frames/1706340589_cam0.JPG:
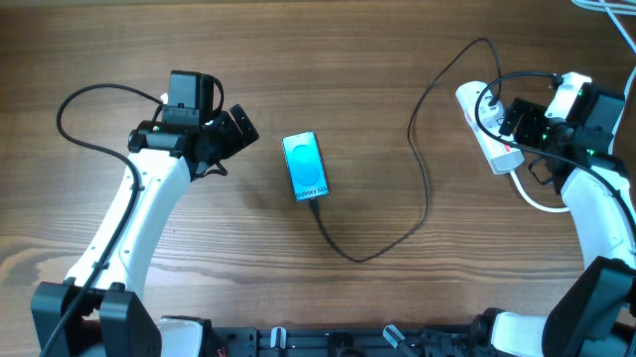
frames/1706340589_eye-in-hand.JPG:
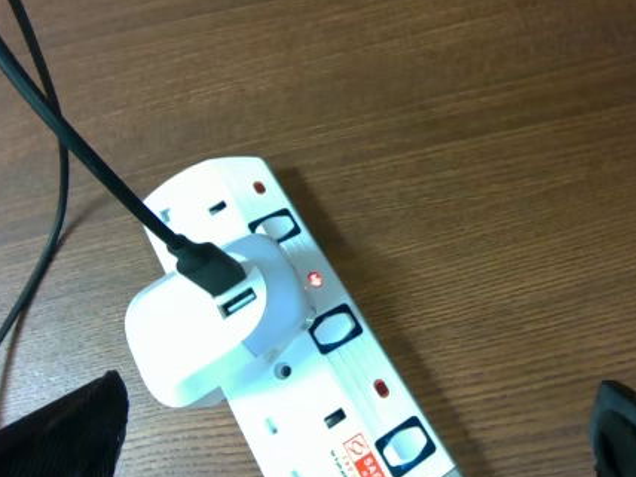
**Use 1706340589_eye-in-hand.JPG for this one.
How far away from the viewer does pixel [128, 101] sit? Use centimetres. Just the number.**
29.5

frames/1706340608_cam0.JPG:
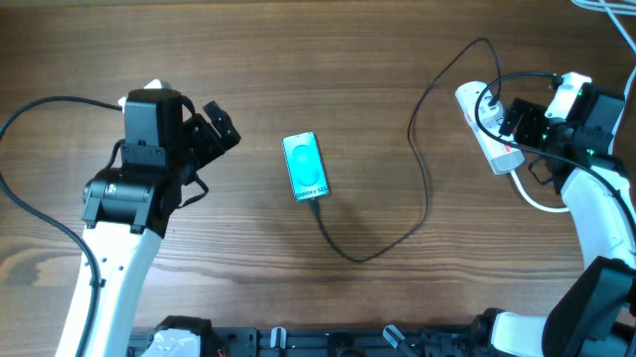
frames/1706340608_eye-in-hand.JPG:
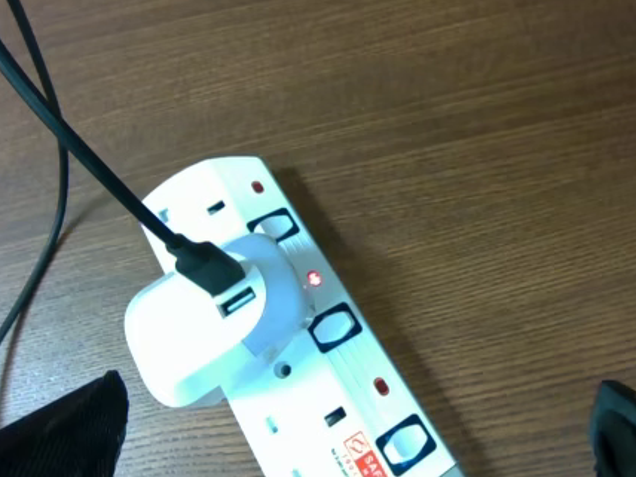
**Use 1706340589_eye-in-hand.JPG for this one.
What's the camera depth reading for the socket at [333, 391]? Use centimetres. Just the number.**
19.4

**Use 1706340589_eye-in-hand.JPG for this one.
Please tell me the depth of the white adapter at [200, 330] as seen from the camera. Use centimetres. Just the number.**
18.0

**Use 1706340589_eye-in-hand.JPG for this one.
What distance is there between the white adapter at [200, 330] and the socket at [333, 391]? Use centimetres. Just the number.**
5.8

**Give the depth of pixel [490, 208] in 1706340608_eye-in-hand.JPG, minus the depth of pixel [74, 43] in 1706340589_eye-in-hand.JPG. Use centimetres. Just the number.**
-8.9

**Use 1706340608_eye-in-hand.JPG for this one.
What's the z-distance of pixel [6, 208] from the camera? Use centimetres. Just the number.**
28.8

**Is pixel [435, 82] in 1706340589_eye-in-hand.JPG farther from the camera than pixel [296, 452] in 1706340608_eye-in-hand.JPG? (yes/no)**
yes

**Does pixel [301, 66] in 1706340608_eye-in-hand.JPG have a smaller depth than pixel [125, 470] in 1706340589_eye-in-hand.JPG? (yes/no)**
no

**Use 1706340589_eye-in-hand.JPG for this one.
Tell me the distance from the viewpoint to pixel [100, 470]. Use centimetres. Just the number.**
9.0

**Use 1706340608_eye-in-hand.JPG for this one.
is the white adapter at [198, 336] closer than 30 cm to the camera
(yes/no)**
yes

